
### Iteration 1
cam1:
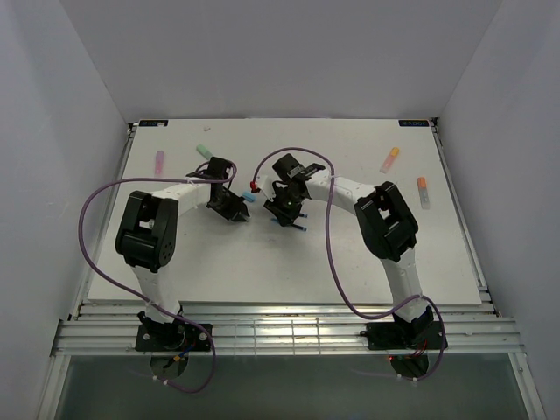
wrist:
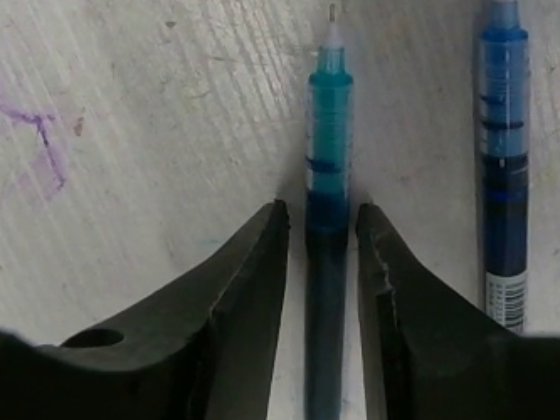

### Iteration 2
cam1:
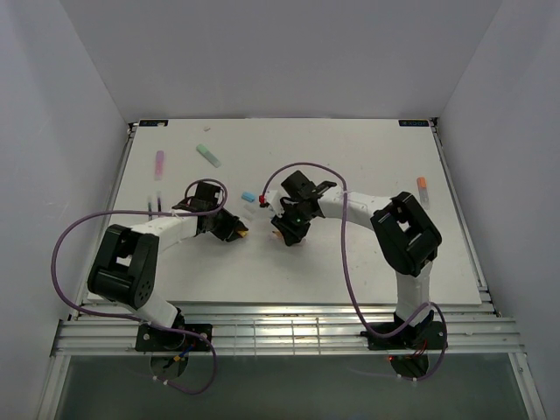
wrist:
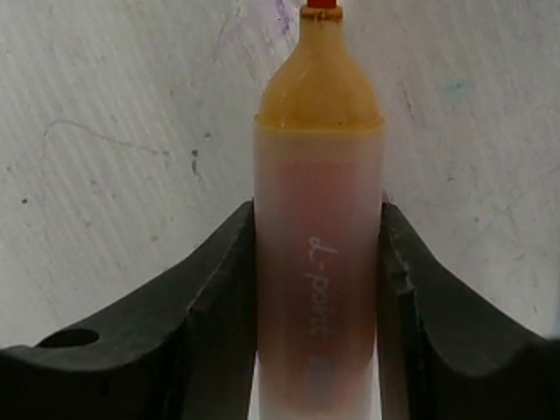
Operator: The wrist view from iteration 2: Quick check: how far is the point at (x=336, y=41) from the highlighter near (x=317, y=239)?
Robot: Roughly 3.6 centimeters in a straight line.
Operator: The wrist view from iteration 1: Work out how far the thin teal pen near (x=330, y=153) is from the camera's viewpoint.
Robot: Somewhere near 13.9 centimeters.
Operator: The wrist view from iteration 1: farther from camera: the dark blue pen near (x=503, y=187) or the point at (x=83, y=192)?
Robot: My answer is the point at (x=83, y=192).
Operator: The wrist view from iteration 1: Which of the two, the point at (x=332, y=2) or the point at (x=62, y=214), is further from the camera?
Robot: The point at (x=62, y=214), it's more distant.
